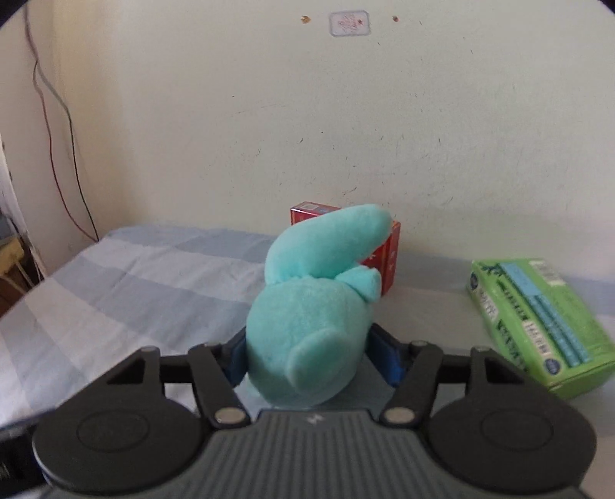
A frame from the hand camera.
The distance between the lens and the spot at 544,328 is 125 mm.
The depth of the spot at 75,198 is 406 mm.
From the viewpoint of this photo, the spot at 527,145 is 171 mm away.
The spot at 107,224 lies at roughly 435 mm from the camera.
